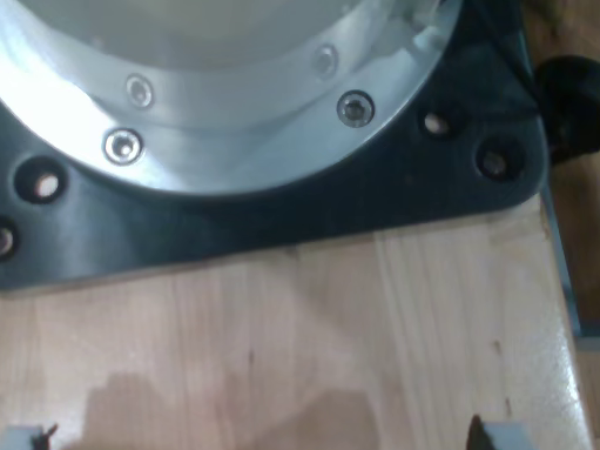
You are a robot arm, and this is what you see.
**Question:** What is the depth value of the base plate at x=242, y=213?
(a) 11 cm (b) 17 cm
**Answer:** b

**Question:** If I'm looking through this camera, how far away is the tabletop at x=278, y=347?
(a) 17 cm (b) 8 cm
**Answer:** a

**Question:** Judging from the image, how far is the tabletop at x=278, y=347 from the base plate at x=242, y=213?
(a) 5 cm (b) 3 cm
**Answer:** b

**Question:** Camera distance of point x=571, y=390?
(a) 17 cm (b) 10 cm (c) 6 cm
**Answer:** a

